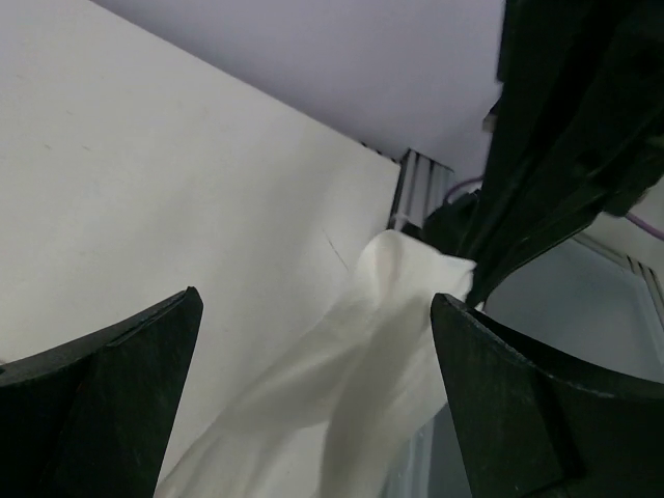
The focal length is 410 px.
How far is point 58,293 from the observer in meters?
0.361

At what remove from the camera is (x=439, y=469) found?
40.8cm

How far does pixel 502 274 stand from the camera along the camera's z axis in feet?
0.591

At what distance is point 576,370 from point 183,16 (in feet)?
2.450

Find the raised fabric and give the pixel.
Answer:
(342, 385)

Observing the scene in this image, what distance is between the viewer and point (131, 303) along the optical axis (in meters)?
0.382

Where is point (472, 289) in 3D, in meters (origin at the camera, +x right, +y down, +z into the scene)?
(0.060, 0.016, 0.172)

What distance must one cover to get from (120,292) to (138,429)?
319 millimetres

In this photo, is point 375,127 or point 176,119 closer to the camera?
point 176,119

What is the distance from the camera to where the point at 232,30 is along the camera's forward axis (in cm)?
63.9

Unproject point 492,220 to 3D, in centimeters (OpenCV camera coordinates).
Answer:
(6.5, -1.3, 16.2)

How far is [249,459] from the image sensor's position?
34.3 centimetres

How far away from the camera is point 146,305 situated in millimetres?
387

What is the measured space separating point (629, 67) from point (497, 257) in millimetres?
77

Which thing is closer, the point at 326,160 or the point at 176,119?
the point at 176,119

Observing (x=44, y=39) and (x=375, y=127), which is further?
(x=375, y=127)

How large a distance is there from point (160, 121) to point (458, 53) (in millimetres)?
429

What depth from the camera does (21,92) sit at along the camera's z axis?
0.466m
